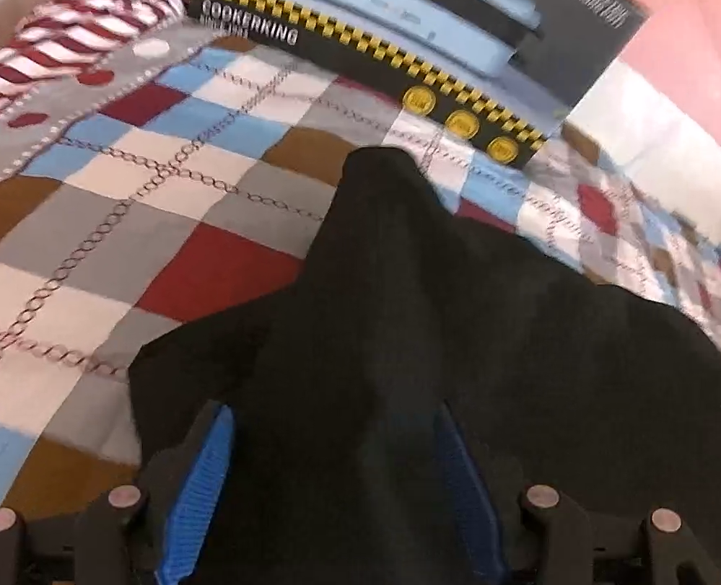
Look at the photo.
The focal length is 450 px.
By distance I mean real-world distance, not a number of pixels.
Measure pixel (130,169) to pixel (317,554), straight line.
244 millimetres
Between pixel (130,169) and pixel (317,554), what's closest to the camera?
pixel (317,554)
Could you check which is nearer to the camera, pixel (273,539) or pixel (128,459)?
pixel (273,539)
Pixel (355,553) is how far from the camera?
107 millimetres
